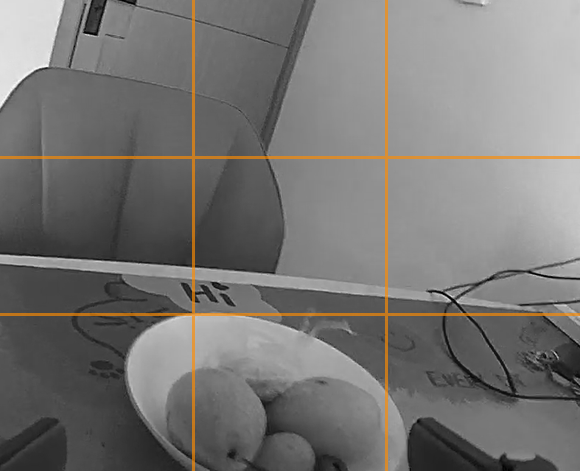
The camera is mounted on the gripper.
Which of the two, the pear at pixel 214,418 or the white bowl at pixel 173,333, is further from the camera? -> The white bowl.
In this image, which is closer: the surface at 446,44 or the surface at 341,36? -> The surface at 446,44.
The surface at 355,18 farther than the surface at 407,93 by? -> Roughly 24 cm.
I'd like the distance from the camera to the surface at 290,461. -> Roughly 30 cm.
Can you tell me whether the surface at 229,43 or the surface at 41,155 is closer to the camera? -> The surface at 41,155.
